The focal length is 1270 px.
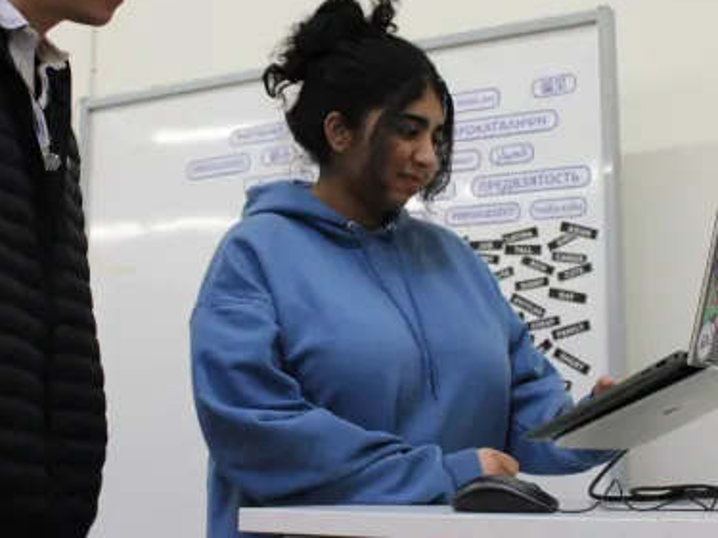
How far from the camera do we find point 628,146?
8.19 ft

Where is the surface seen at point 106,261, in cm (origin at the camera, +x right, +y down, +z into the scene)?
(-59, -2, 294)

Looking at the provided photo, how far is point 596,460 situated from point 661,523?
551 mm

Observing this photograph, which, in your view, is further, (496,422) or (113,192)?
(113,192)

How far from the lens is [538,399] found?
1597 mm

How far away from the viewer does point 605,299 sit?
2.29 metres

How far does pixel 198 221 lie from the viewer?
2.81 m

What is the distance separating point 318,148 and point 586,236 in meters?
0.86

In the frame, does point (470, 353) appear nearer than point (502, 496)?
No

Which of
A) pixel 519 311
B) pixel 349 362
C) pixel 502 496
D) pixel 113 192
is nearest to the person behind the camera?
pixel 502 496

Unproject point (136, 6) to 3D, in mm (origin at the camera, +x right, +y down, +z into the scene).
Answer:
(-573, -677, 3253)

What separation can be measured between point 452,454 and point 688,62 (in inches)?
54.1

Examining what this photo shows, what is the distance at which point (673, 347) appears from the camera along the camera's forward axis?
2.39 meters

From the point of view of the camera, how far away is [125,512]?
2.79m

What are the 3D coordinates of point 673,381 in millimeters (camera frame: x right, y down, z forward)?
(303, 109, 1225)

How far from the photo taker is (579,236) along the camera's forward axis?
2.33 meters

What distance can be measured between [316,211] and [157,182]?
144 cm

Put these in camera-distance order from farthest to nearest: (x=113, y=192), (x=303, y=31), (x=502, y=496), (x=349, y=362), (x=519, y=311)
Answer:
(x=113, y=192) → (x=519, y=311) → (x=303, y=31) → (x=349, y=362) → (x=502, y=496)

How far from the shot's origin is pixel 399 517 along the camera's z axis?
1.09 metres

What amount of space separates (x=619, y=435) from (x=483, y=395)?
0.20 m

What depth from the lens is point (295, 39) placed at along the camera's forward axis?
164 centimetres

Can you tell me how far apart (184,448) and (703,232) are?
1174mm

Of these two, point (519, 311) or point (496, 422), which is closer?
point (496, 422)
